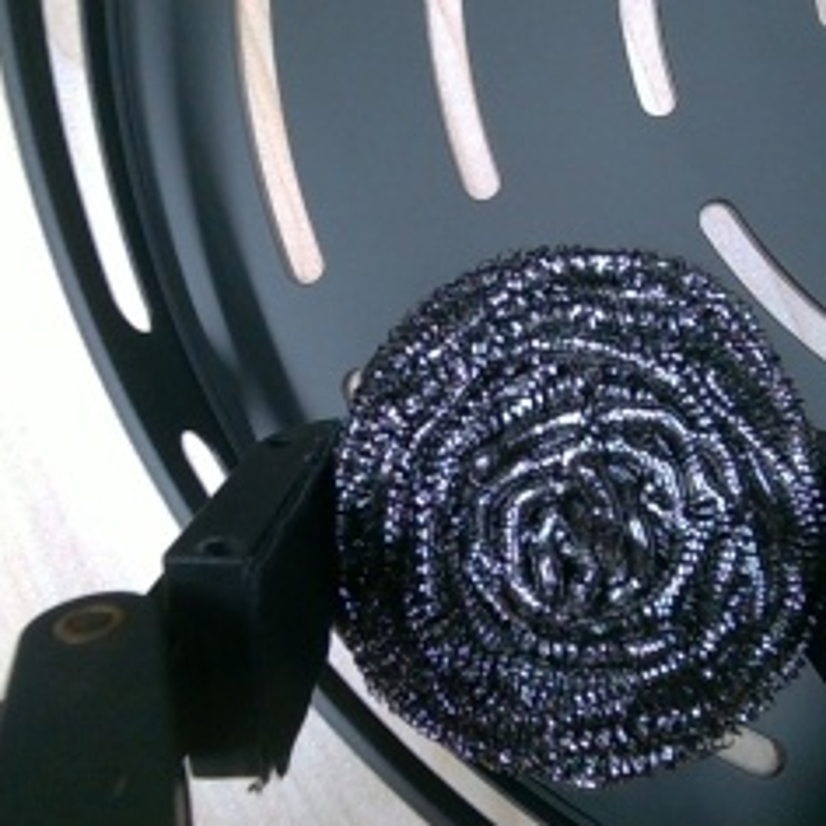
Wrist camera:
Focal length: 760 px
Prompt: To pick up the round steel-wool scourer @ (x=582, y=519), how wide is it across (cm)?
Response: 4.5

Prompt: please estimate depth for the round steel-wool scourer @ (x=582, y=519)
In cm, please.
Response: 6.8

